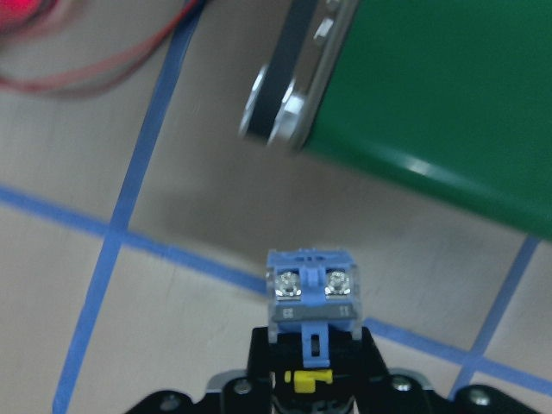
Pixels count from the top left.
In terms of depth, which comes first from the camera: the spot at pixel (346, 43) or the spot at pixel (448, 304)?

The spot at pixel (346, 43)

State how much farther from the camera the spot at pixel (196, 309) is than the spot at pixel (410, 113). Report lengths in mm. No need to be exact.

84 millimeters

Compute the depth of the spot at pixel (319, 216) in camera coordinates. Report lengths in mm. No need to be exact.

238 millimeters

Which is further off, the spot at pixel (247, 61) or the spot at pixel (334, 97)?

The spot at pixel (247, 61)

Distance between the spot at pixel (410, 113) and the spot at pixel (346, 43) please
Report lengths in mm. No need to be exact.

38 millimeters

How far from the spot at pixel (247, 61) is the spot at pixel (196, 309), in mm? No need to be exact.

148 millimeters

